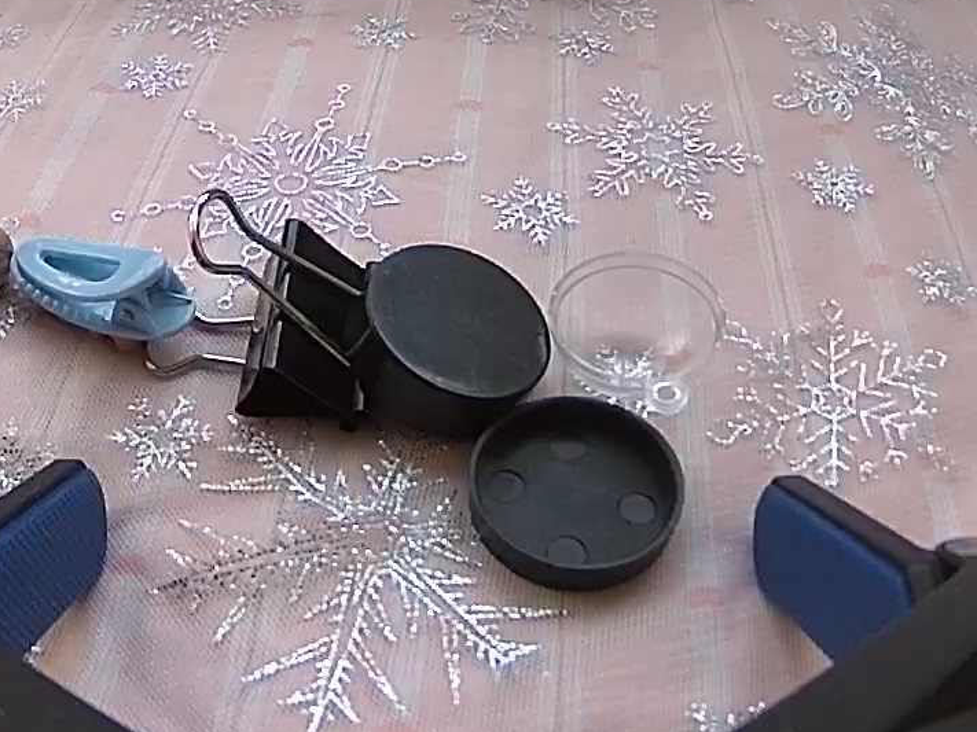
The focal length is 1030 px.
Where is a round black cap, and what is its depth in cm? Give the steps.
Position in the image: (575, 482)
Edges: (470, 493), (683, 493)
Size in pixels = 683 - 470 = 213 px
Physical size ≈ 3.3 cm
Depth = focal length · physical size / size in pixels = 1030 · 3.3 / 213 = 16.0 cm
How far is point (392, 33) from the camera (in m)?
0.260
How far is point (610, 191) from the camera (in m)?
0.216
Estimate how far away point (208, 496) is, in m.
0.155
